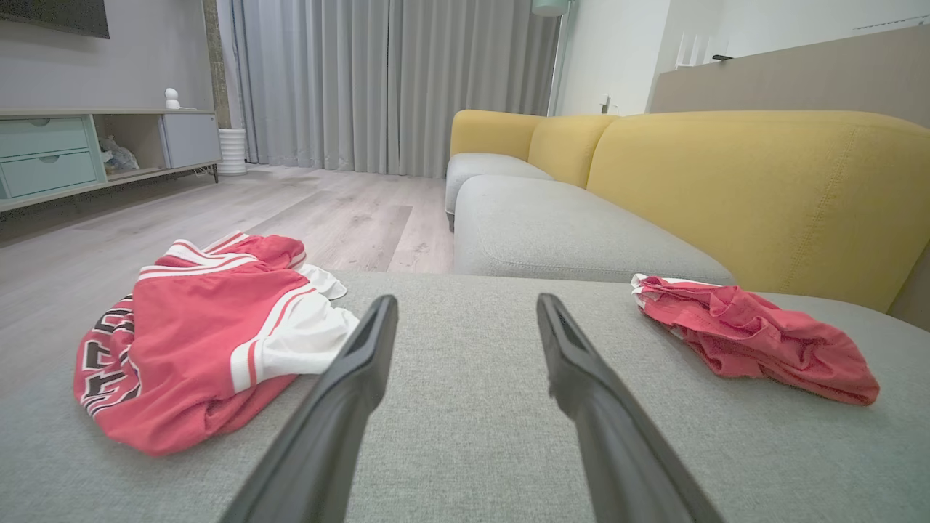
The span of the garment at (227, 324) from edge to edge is 21.9 centimeters.
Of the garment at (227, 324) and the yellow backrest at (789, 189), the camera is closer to the garment.
